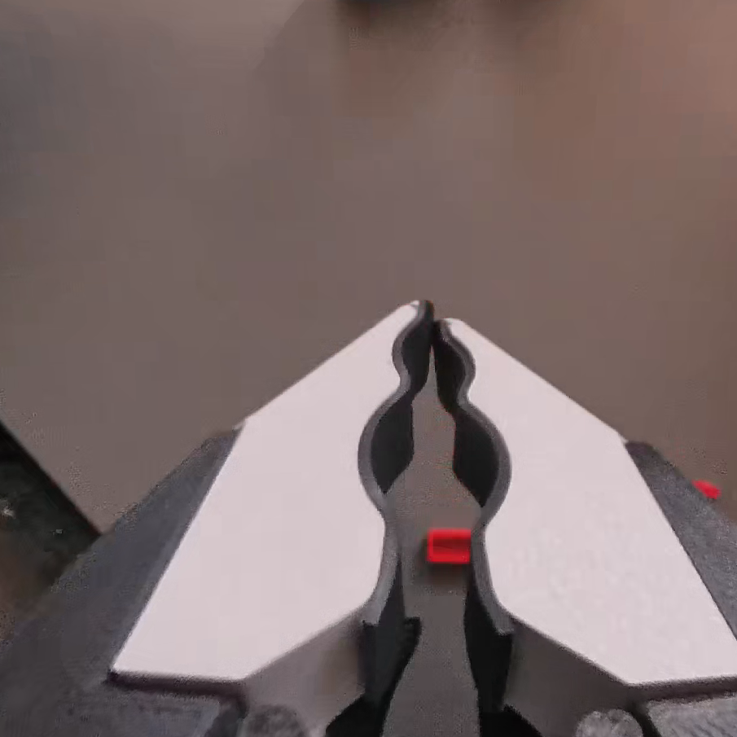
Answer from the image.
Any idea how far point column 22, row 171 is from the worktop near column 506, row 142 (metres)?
0.170 meters.
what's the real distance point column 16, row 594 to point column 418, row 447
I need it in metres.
0.143 meters.
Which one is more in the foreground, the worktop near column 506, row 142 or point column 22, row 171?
The worktop near column 506, row 142.
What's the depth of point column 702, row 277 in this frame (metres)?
0.173 meters.
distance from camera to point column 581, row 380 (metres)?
0.174 meters.
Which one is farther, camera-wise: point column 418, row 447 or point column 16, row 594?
Point column 16, row 594.
